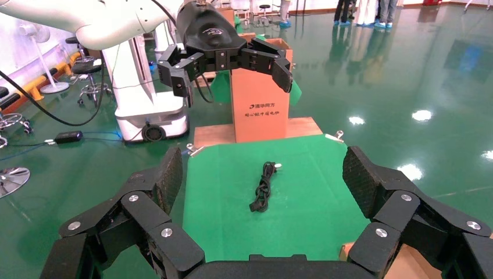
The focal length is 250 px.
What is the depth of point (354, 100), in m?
2.49
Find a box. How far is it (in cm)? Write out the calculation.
Position in the image: (259, 99)
Endpoints: (232, 105), (288, 103)
Apparent span = sqrt((288 - 232)^2 + (105 - 103)^2) = 56 px
Physical span: about 38.6 cm
Distance from the camera = focal length * physical span / apparent span = 250 * 38.6 / 56 = 172.3 cm
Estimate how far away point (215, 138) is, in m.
2.09
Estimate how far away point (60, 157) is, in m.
2.10
